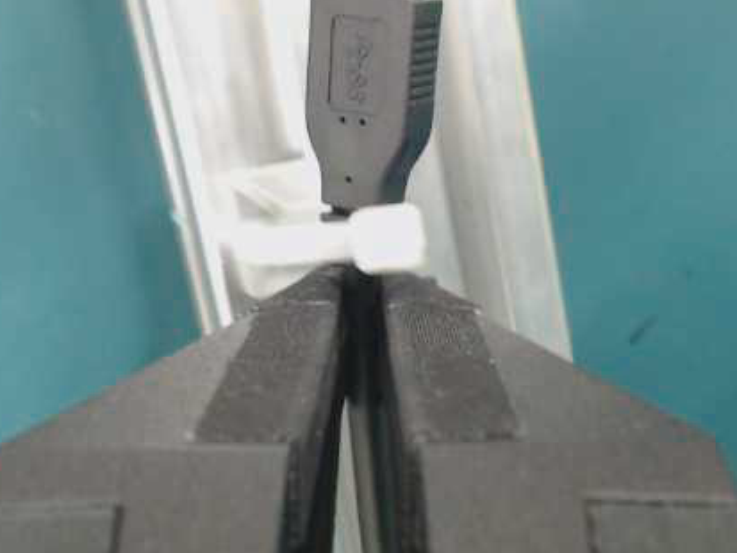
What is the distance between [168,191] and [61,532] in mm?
128

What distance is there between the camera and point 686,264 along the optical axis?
0.242 meters

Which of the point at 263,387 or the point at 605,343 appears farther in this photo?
the point at 605,343

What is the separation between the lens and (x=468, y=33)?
19.0cm

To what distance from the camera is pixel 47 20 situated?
19.4 cm

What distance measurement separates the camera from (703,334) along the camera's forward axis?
0.808 ft

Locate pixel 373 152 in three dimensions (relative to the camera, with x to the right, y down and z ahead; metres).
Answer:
(0.001, -0.014, 0.129)

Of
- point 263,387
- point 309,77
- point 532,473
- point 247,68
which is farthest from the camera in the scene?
point 247,68

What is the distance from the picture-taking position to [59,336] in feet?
0.666

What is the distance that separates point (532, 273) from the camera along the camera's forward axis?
20.0 cm

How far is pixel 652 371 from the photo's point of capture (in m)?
0.243

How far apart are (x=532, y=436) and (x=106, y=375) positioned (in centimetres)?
12.7

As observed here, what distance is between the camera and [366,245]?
5.19 inches

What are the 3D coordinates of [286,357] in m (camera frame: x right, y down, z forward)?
(-0.008, 0.008, 0.117)

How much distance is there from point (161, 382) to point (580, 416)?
0.039 metres

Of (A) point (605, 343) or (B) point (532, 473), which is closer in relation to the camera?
(B) point (532, 473)

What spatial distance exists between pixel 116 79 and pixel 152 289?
37 millimetres

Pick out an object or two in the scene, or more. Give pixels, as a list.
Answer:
- white ring [359, 241]
